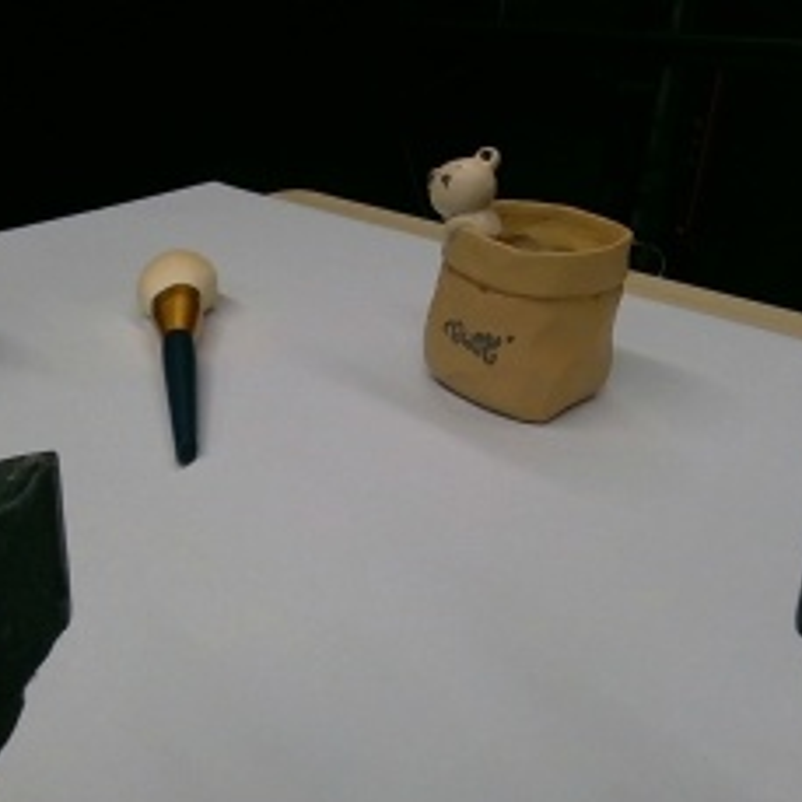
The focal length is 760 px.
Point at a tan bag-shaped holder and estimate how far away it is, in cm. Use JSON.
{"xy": [520, 323], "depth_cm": 31.1}
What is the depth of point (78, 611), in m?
0.239
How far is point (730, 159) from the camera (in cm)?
162.2
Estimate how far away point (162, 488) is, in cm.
29.5
